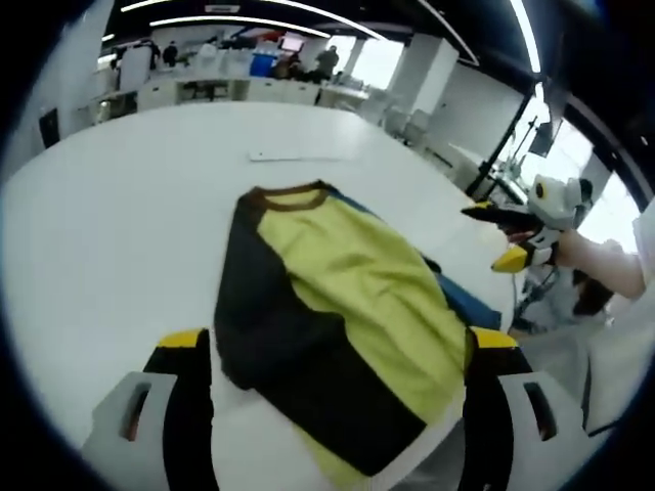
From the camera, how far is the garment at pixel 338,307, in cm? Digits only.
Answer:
22.9
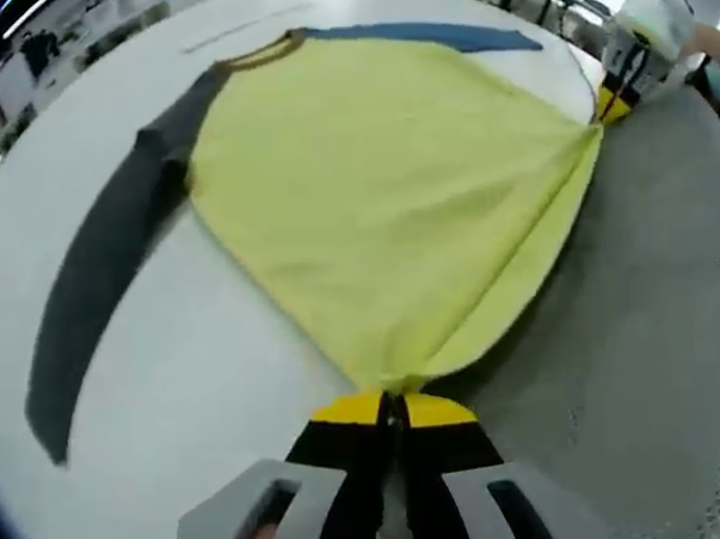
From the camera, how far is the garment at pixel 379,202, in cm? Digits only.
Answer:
19.0
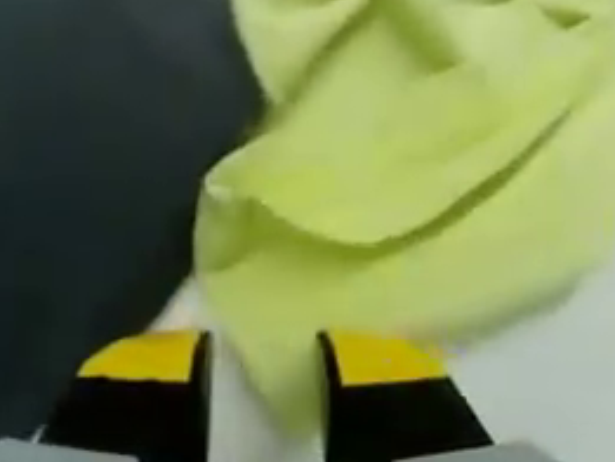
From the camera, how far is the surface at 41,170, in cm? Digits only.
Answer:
13.1
